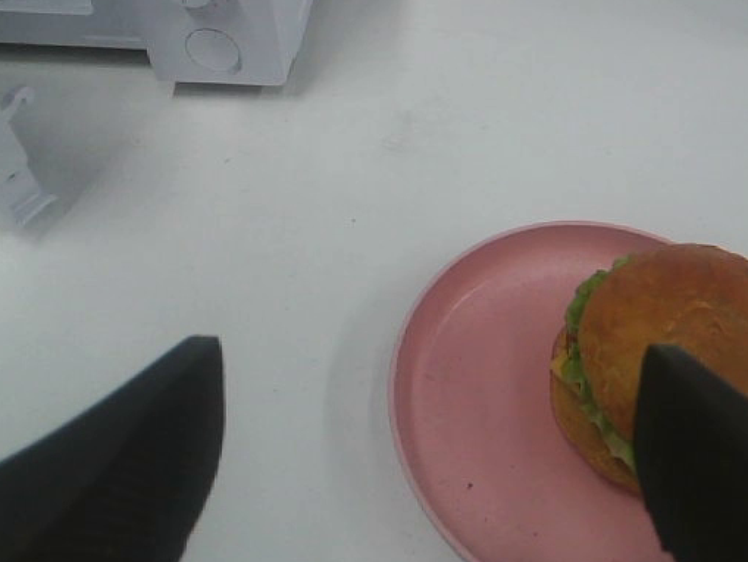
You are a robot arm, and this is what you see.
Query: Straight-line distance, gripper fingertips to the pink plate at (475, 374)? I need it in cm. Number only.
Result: 27.5
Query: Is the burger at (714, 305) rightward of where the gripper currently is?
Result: yes
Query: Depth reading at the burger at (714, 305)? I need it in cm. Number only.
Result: 30.4
